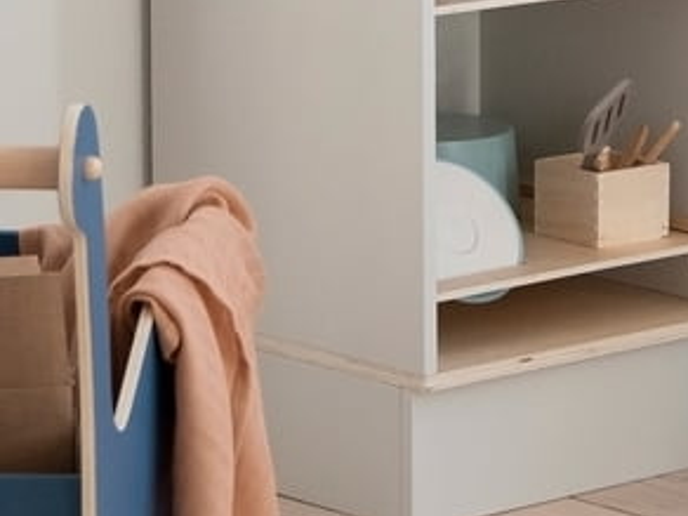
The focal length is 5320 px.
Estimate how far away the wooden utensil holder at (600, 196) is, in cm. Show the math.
Endpoints: (532, 201), (670, 201)
Actual size ≈ 11.6 cm
Apparent size = 670 - 532 = 138 px
Distance from the camera = focal length × actual size / apparent size = 5320 × 11.6 / 138 = 447.2 cm
